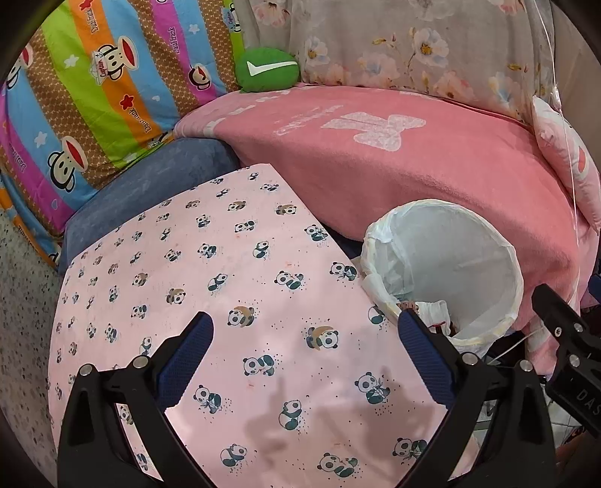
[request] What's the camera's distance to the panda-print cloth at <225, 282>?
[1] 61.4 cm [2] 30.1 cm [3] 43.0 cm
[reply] 2
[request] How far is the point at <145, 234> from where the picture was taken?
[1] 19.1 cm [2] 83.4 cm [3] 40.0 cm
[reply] 3
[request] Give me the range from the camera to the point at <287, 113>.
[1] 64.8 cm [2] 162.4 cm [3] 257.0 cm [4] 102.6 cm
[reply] 1
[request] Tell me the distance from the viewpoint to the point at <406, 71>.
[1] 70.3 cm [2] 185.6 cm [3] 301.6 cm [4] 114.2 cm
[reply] 1
